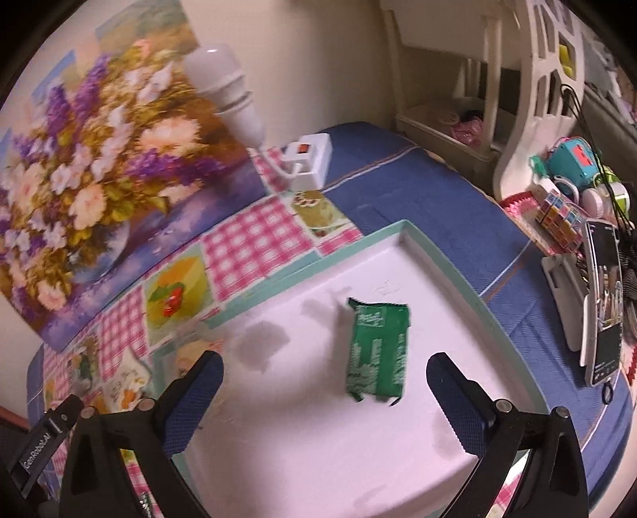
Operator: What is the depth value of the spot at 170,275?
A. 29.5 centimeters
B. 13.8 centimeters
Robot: A
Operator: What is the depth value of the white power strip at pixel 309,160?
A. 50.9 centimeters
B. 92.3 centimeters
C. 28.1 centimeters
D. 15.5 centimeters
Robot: C
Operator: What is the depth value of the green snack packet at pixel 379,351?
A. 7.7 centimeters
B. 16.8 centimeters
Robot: B
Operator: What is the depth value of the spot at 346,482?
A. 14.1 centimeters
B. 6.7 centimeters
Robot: A
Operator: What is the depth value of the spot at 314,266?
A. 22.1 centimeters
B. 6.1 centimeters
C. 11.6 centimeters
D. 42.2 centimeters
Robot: A
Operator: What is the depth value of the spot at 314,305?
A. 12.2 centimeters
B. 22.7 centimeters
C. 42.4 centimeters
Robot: B
